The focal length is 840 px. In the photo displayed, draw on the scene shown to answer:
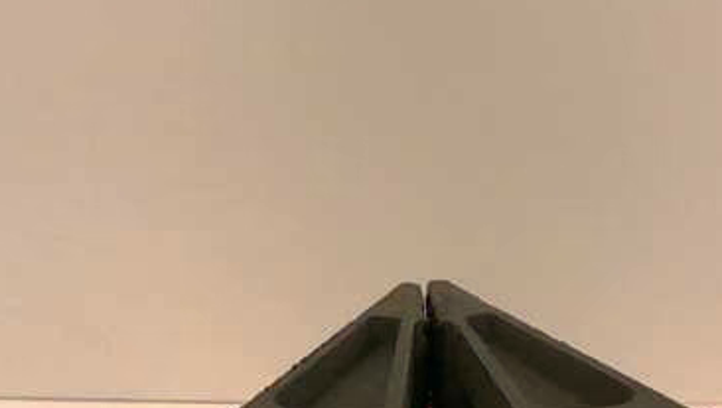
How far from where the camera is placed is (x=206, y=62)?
54.8 cm

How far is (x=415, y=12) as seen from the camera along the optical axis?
0.526m

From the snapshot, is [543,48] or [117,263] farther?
[117,263]

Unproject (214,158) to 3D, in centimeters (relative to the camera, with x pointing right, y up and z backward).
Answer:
(-10.0, 3.2, -57.9)

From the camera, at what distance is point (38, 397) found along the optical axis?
679 millimetres

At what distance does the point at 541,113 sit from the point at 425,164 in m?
0.085

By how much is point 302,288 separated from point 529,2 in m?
0.259

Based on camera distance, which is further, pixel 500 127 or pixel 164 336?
pixel 164 336

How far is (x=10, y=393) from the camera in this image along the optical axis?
0.678 meters

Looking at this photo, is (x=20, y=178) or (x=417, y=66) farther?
(x=20, y=178)

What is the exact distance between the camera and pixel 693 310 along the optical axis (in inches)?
23.92

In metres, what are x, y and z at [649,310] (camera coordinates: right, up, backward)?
(0.211, -0.077, -0.610)

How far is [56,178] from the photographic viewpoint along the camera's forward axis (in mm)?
592

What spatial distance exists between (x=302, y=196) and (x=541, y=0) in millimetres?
207

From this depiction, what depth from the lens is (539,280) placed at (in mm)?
603

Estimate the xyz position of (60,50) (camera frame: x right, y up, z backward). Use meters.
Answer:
(-0.197, 0.102, -0.551)

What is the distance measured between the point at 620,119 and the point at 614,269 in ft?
0.370

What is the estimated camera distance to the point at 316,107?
557 mm

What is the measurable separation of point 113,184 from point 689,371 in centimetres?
44.5

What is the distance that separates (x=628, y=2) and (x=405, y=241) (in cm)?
21.9

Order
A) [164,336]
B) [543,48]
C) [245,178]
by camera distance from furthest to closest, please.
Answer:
[164,336] → [245,178] → [543,48]

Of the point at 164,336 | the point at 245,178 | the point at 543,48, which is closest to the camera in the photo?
the point at 543,48

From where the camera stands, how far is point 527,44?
53.2 cm
